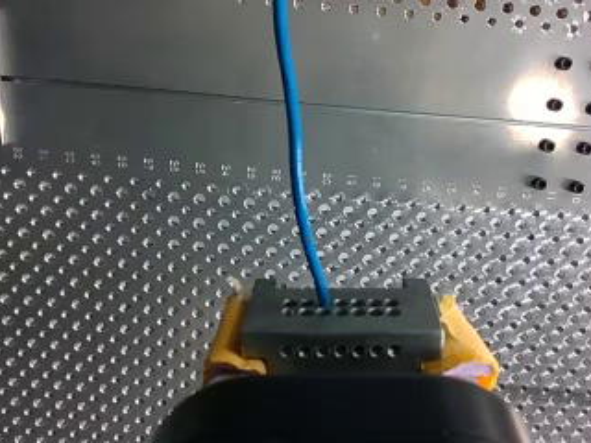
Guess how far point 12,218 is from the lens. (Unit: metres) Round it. Looking through the camera, point 12,218 is about 0.46 metres away.
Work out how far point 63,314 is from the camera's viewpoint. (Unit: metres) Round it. Looking through the camera, point 63,314 is about 0.49 metres away.
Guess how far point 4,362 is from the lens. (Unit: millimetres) The distance between the lens and point 4,362 is 501 millimetres.
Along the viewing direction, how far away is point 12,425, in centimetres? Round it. In camera coordinates, point 12,425 has a depth of 52 centimetres.
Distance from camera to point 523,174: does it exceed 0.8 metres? no
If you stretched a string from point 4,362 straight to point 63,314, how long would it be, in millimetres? The 3D distance between point 4,362 and point 63,314 comes to 73 millimetres.
